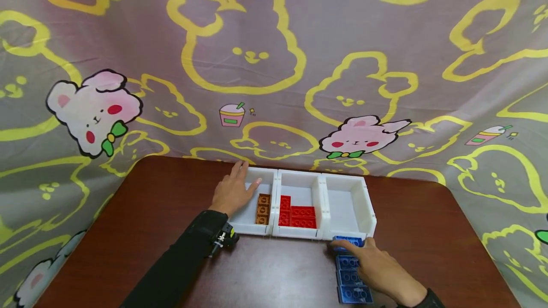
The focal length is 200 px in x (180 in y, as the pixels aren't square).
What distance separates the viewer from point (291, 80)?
14.54 inches

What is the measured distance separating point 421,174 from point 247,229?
57.8cm

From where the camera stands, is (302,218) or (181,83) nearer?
(181,83)

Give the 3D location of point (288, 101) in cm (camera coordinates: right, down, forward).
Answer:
(2.2, -11.9, 41.4)

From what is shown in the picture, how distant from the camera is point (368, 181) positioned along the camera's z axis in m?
0.704

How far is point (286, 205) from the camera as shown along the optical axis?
0.549 meters

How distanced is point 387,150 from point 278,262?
1.387ft

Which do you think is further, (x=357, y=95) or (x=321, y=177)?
(x=321, y=177)

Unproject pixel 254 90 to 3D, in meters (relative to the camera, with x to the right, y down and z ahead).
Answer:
(-0.046, -0.137, 0.391)

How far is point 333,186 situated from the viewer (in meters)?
0.576

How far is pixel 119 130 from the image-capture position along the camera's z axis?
50.1 centimetres

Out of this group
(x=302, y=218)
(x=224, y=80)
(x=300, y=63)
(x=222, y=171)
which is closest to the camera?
(x=300, y=63)

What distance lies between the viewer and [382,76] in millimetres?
357

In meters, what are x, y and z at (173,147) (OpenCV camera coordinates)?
(-0.308, -0.024, 0.606)

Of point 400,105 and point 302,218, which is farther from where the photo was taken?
point 302,218

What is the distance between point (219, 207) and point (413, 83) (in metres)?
0.451

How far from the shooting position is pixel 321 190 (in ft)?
1.735

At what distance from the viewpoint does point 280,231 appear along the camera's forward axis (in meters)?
0.482

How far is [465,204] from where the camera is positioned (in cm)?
61.6

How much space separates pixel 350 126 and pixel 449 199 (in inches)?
18.73

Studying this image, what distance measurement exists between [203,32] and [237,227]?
0.441 m

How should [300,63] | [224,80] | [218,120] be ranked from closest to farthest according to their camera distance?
[300,63] → [224,80] → [218,120]

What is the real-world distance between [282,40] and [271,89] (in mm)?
98
